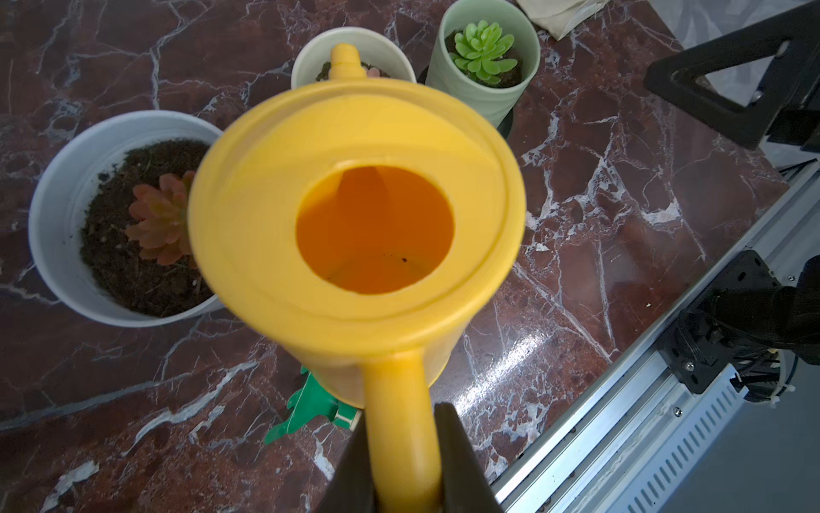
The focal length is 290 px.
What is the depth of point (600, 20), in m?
0.43
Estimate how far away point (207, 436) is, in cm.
26.4
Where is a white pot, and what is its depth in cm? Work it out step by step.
Position in the image: (491, 100)
Opposite edges: (439, 27), (530, 81)
Size in pixels = sqrt((530 - 439)^2 + (81 - 27)^2) = 106 px
Physical size ≈ 10.3 cm
Distance = focal length * physical size / size in pixels = 290 * 10.3 / 106 = 28.2 cm
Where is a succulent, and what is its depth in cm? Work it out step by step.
Position in the image: (482, 45)
Opposite edges: (461, 32), (508, 70)
Size in pixels = sqrt((508 - 461)^2 + (70 - 32)^2) = 60 px
Physical size ≈ 5.8 cm
Distance = focal length * physical size / size in pixels = 290 * 5.8 / 60 = 28.0 cm
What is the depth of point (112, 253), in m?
0.19
